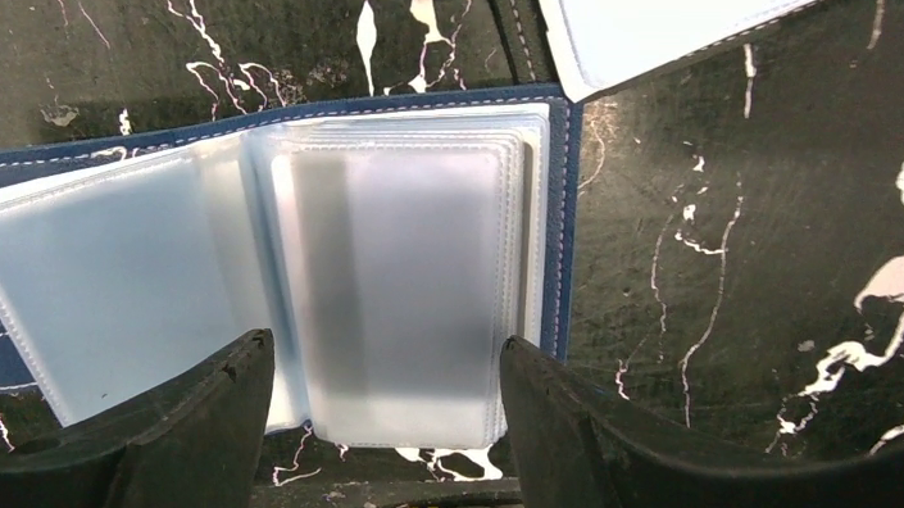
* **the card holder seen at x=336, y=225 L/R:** left
